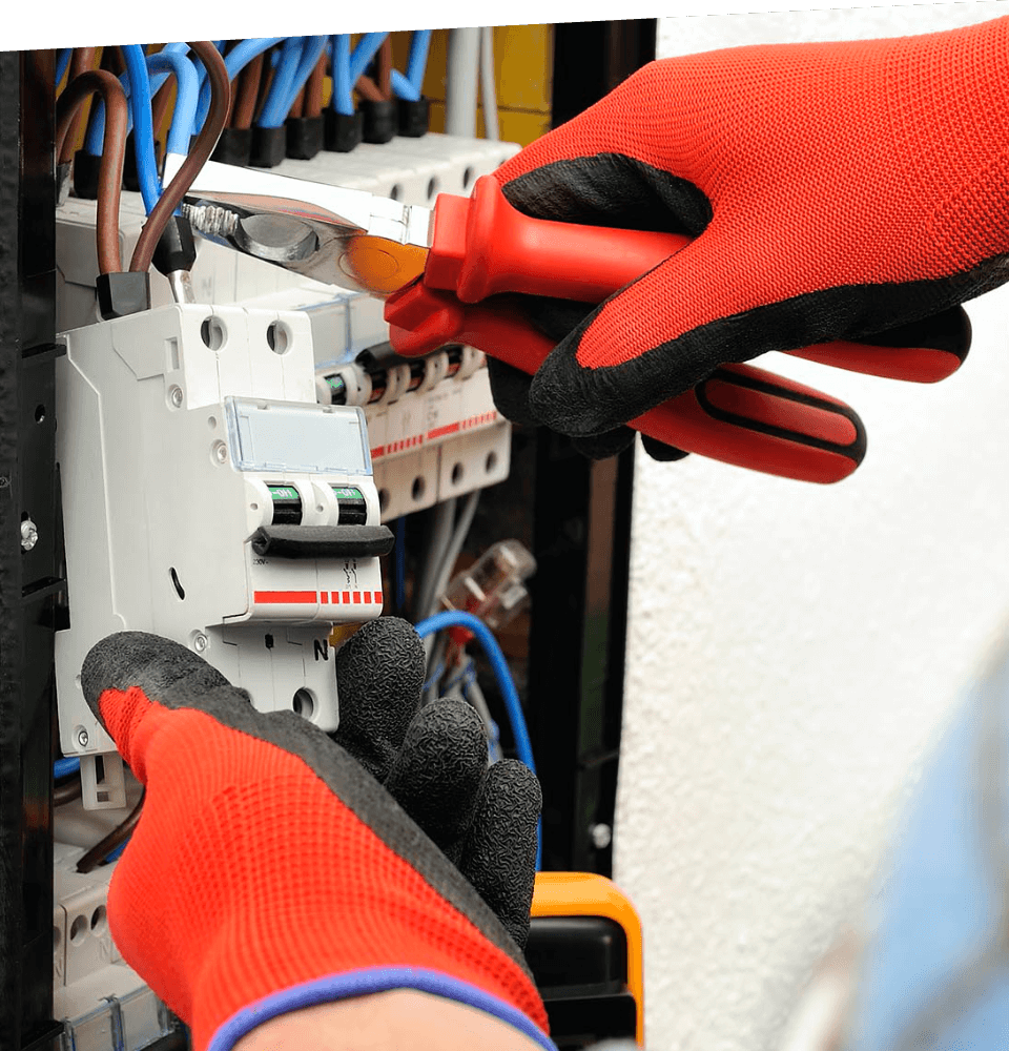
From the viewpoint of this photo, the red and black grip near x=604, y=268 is 432 millimeters away.
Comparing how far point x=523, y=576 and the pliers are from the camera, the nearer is the pliers.
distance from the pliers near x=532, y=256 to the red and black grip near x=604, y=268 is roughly 17 millimeters
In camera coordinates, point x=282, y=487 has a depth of 406 millimeters.
